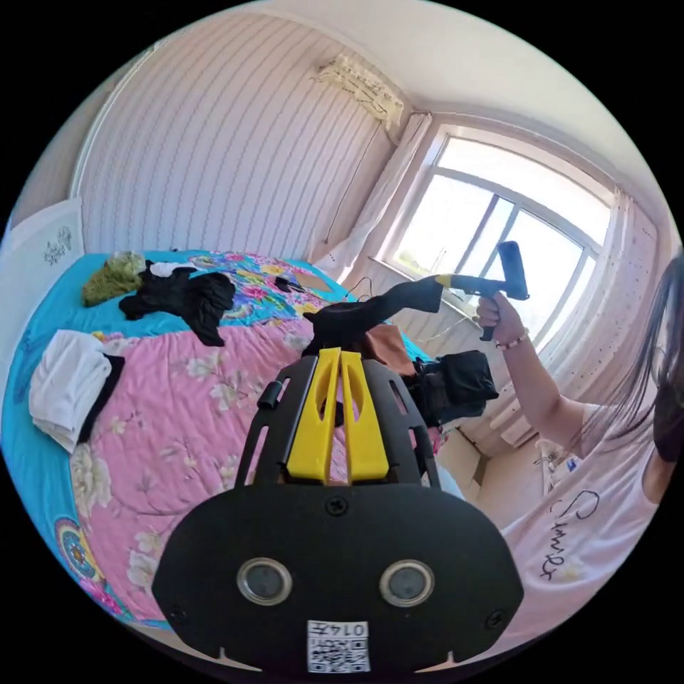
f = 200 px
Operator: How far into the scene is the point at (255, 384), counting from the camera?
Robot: Roughly 665mm
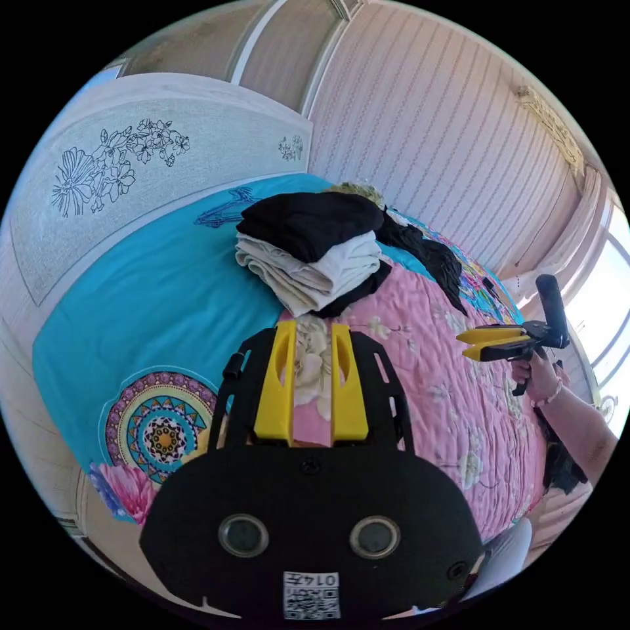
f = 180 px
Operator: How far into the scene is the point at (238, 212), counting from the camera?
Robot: Roughly 571mm
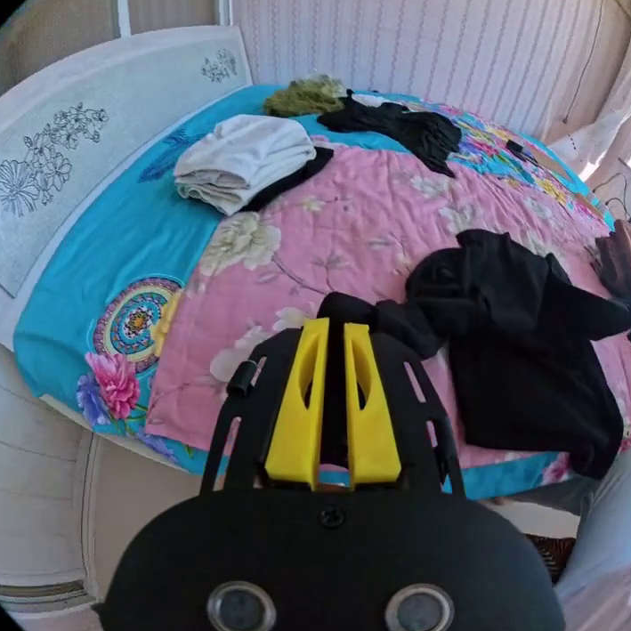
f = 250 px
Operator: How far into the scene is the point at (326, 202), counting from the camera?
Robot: Roughly 543mm
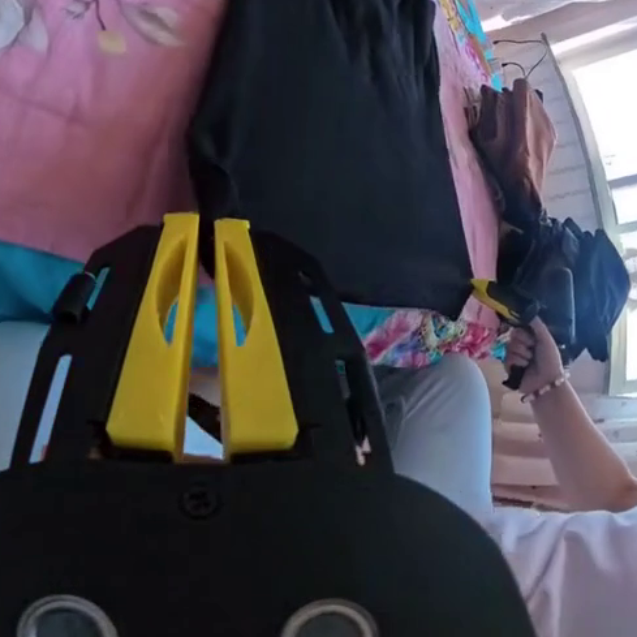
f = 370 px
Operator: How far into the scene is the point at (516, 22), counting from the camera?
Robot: Roughly 1760mm
